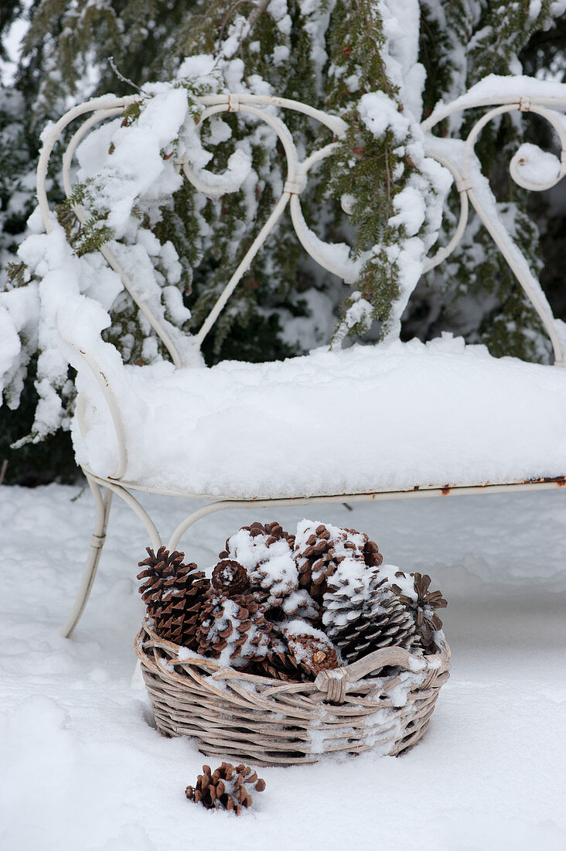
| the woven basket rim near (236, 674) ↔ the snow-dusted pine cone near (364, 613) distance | 0.6 feet |
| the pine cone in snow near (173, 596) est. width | 0.3 feet |
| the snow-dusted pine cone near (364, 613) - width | 0.3 feet |
